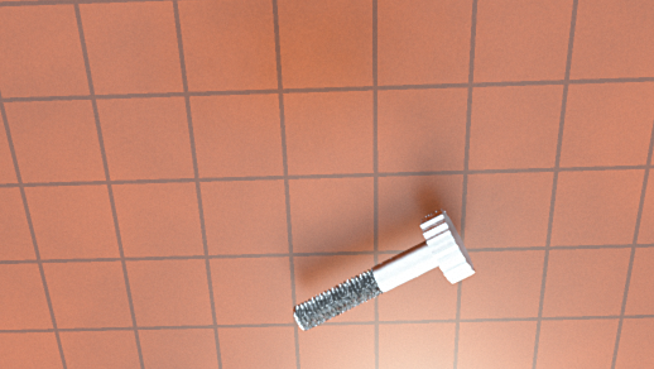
The spot at column 140, row 207 sits 7.9 inches from the camera.
The vector from the bolt located at column 393, row 272 to the spot at column 313, row 272 has a length of 1.0 inches.
The distance from the camera to the bolt located at column 393, row 272 comes out to 7.6 inches.
Measured point to point, the spot at column 269, row 149 and the spot at column 619, row 90 are 3.6 inches apart.
